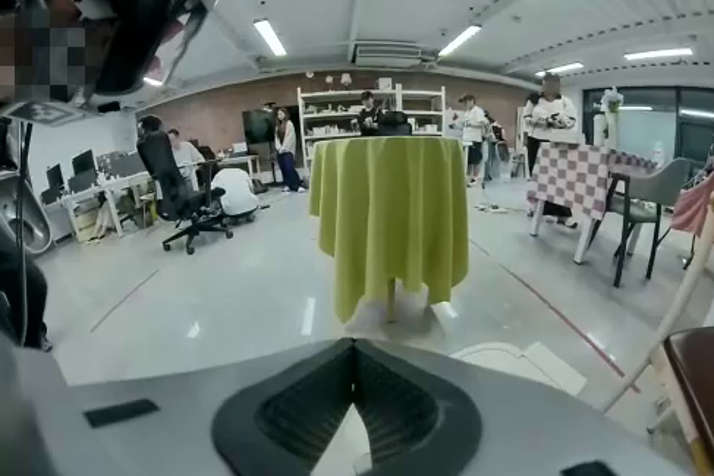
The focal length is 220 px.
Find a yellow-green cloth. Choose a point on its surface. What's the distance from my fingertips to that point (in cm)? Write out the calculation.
Where the fingertips would meet: at (343, 337), depth: about 10.7 cm
Yellow-green cloth: at (392, 210), depth: about 68.0 cm
Forward = object depth - fingertip depth = 68.0 - 10.7 = 57.3 cm
Right of the fingertips: about 11.7 cm
Down from the fingertips: about -12.7 cm
Total distance = sqrt(forward^2 + right^2 + down^2) = sqrt(57.3^2 + 11.7^2 + (-12.7)^2) = 59.8 cm
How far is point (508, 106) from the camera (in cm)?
450.4
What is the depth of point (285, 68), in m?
4.087
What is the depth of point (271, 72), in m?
4.083
